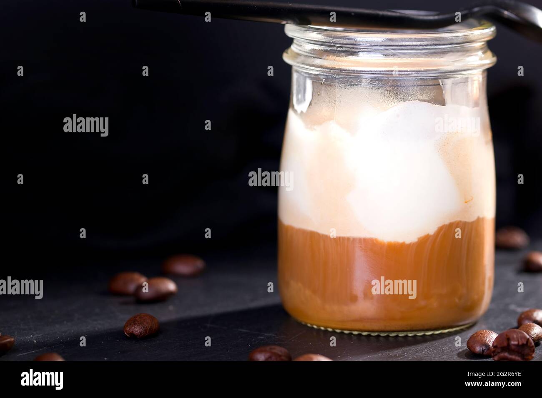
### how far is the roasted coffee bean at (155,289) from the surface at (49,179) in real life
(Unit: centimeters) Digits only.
6.6

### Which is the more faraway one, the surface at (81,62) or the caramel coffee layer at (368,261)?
surface at (81,62)

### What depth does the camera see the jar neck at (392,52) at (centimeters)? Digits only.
31.3

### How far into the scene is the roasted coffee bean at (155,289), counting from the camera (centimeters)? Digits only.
35.4

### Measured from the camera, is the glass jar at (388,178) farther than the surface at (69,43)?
no

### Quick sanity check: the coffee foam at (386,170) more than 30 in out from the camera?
no

